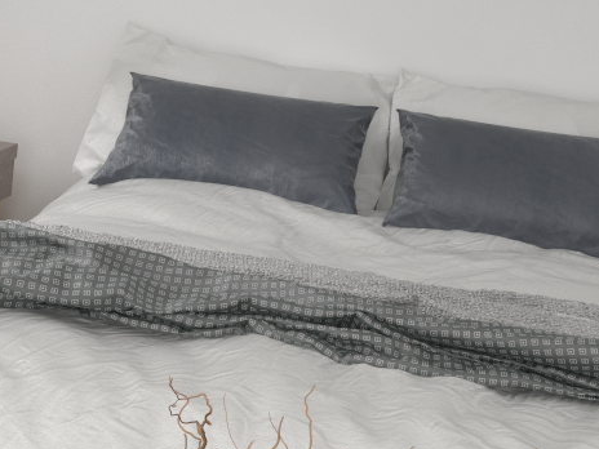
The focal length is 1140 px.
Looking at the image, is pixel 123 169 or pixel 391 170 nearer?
pixel 123 169

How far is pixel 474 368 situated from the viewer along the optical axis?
7.49ft

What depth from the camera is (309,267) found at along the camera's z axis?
108 inches

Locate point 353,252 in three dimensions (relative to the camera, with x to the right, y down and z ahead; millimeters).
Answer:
(150, 77, 3193)

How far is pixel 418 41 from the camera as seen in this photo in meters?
4.00

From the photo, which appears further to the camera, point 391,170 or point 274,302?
point 391,170

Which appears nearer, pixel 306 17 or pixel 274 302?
pixel 274 302

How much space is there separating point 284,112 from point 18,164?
1.18 metres

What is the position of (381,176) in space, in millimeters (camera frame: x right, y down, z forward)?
(270, -160, 3758)

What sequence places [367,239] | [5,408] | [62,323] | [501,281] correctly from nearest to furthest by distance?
[5,408] < [62,323] < [501,281] < [367,239]

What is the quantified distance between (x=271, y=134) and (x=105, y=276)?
1.26m

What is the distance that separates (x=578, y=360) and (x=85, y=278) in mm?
994

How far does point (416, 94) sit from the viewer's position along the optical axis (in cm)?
386

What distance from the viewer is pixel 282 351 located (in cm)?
224

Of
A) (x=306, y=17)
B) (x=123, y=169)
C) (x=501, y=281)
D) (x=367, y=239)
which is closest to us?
(x=501, y=281)

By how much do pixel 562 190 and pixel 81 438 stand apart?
1.93 m

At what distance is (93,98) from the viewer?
4.16m

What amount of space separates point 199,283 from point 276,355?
1.22ft

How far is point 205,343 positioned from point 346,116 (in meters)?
1.49

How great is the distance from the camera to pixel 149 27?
4.09m

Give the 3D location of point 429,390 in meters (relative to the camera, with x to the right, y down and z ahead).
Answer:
(0.24, 0.31, 2.14)

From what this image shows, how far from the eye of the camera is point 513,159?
3.48m

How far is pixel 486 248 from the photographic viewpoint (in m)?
3.36
